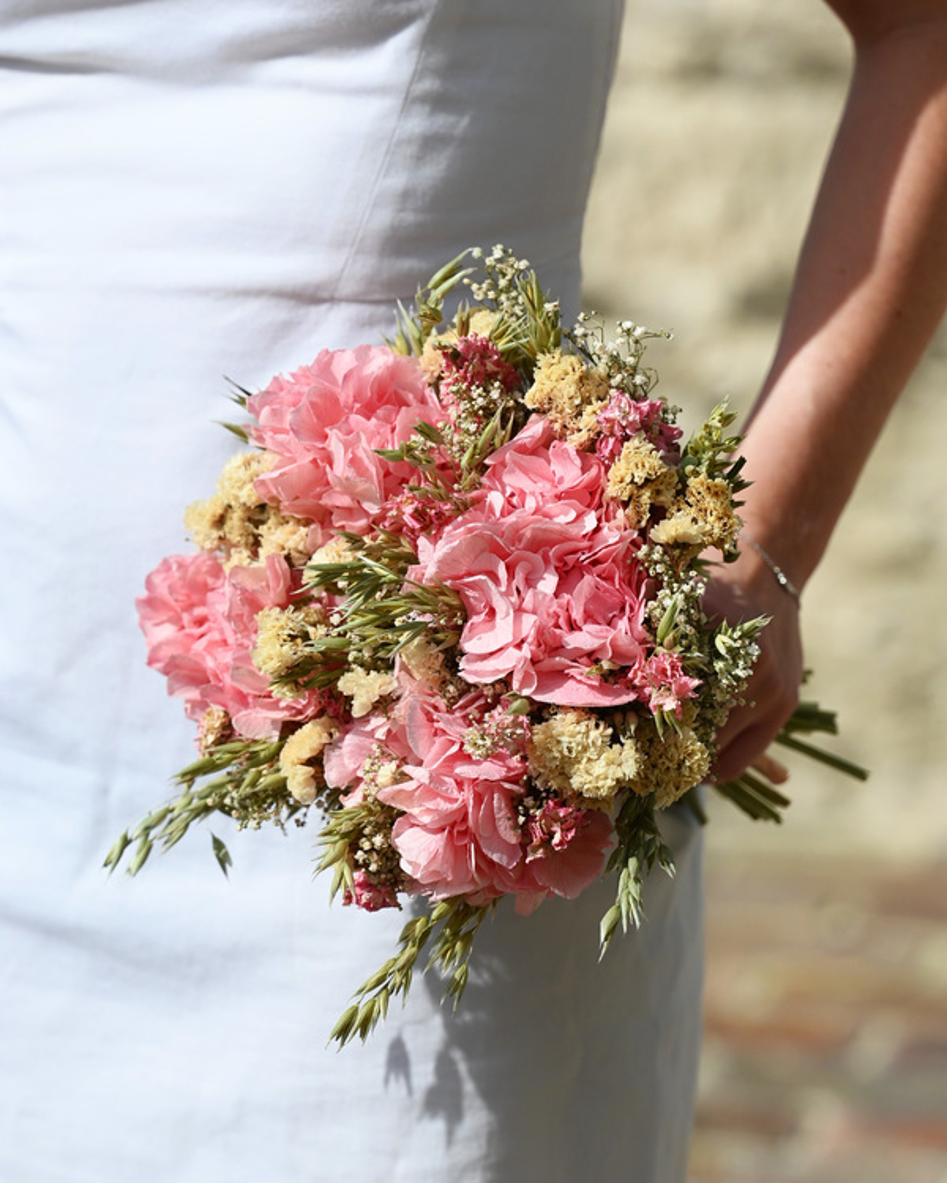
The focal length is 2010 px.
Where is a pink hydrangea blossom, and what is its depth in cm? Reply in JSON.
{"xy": [542, 603], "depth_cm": 80.1}
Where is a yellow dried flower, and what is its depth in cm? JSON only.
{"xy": [247, 516], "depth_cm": 90.3}
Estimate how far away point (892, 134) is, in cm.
105.0
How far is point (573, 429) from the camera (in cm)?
83.2
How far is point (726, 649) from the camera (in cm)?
81.7
